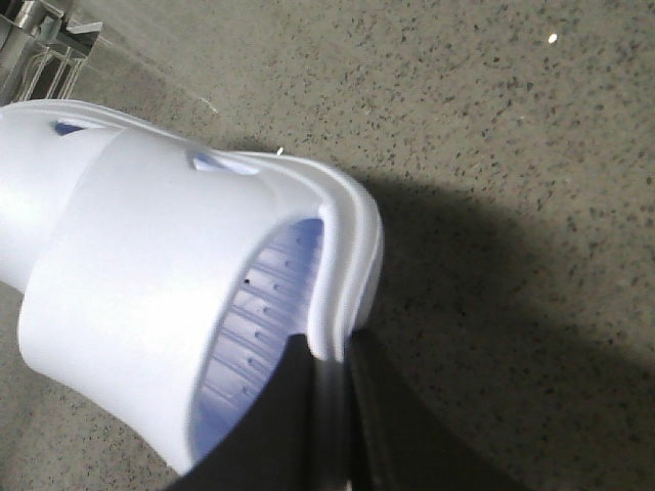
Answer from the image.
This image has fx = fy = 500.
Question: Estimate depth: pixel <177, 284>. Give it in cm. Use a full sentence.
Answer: Looking through the camera, pixel <177, 284> is about 12 cm away.

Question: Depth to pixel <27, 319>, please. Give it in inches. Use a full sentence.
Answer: The distance between the lens and pixel <27, 319> is 5 in.

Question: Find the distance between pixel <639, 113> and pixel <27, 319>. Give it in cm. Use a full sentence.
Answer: The segment joining pixel <639, 113> and pixel <27, 319> has a length of 20 cm.

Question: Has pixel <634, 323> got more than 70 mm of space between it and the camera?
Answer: Yes.

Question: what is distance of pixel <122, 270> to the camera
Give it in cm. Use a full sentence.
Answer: Pixel <122, 270> is at a depth of 13 cm.

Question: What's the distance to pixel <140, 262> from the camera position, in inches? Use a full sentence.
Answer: Pixel <140, 262> appears at a camera distance of 5 in.

